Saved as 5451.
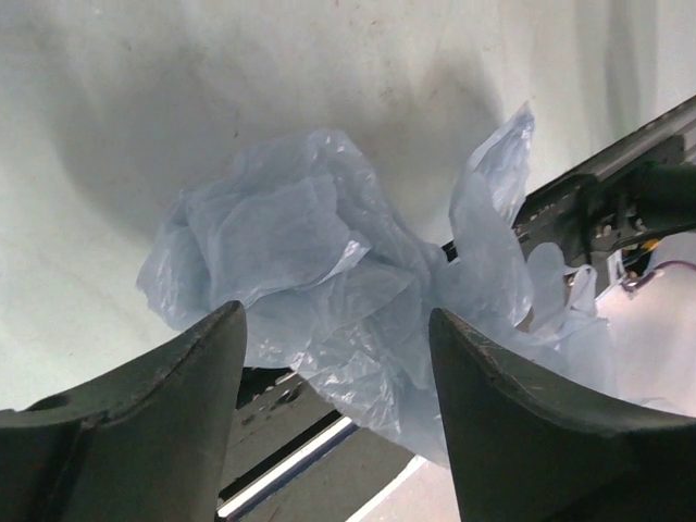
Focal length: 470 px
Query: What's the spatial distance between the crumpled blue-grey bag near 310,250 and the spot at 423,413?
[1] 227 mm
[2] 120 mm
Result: [2]
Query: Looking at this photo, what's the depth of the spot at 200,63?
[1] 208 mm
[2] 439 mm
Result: [1]
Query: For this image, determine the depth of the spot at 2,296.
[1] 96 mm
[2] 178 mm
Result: [2]
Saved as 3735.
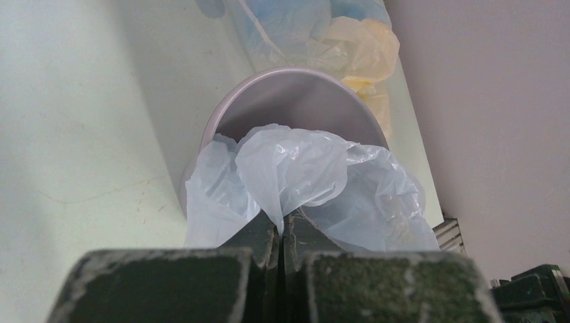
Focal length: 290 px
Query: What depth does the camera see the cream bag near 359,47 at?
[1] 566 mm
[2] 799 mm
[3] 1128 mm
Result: [1]
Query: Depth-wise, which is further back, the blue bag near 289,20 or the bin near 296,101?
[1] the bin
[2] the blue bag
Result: [2]
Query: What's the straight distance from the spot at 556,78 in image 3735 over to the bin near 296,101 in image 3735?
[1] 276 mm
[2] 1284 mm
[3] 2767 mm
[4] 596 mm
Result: [4]
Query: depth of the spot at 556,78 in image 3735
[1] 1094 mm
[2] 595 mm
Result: [2]
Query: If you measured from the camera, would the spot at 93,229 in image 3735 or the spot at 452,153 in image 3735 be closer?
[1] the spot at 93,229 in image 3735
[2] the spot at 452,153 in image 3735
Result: [1]
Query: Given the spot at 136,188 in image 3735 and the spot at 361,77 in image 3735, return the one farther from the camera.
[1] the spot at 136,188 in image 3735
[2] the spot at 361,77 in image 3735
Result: [2]
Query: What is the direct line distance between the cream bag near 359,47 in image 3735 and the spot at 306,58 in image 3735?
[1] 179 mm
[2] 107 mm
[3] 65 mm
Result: [2]
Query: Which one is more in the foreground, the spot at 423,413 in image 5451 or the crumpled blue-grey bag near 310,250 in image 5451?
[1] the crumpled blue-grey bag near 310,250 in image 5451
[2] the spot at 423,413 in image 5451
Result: [1]
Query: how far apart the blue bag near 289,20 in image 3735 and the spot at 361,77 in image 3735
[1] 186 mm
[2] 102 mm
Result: [1]
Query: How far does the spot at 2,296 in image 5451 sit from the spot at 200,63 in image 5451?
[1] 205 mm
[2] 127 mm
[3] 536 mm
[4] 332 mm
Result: [2]
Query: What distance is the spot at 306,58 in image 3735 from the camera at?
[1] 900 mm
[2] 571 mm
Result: [2]
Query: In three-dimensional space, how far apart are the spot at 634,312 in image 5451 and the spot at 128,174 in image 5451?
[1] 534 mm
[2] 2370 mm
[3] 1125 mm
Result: [1]
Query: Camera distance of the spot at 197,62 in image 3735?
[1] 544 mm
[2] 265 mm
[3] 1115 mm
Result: [1]
